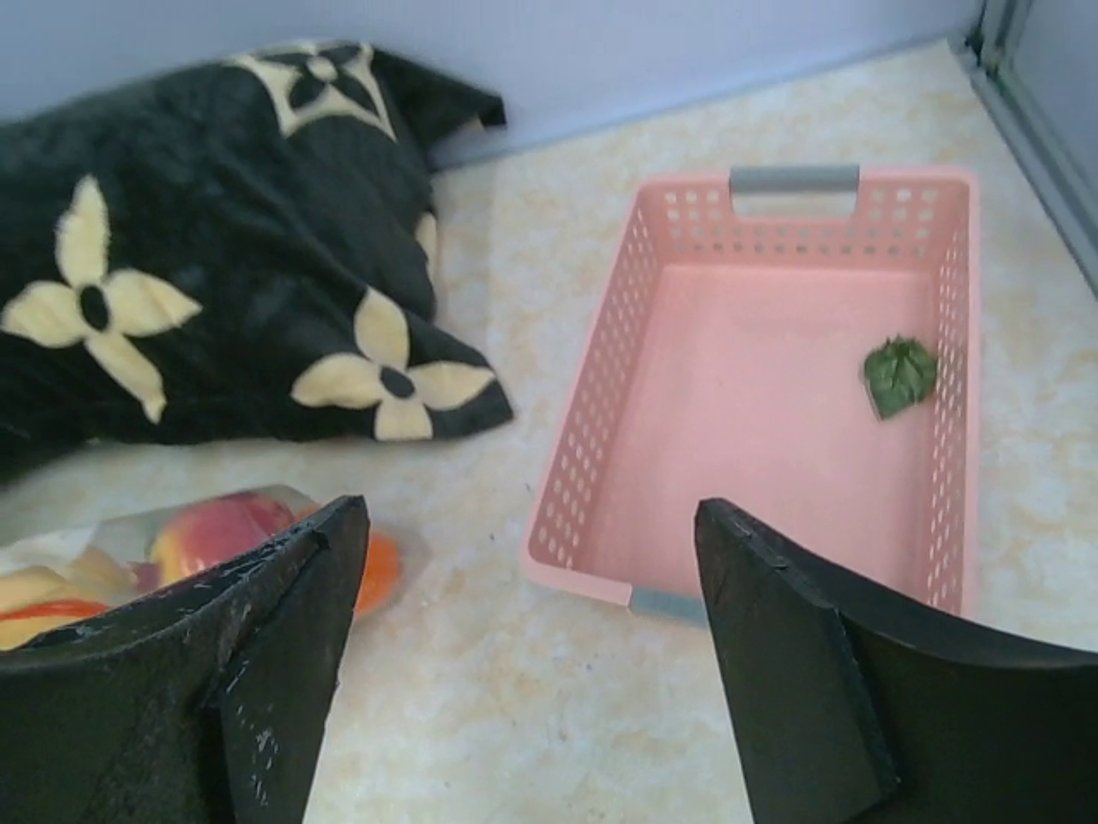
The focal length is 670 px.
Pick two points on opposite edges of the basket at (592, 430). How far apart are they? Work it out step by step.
Real span ≈ 21.0 cm
Edges: (576, 386), (979, 400)
Span in the image = √((979 − 576)² + (400 − 386)²) = 403 px
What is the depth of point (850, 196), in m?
0.430
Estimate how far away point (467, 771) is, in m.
0.385
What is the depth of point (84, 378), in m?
0.500
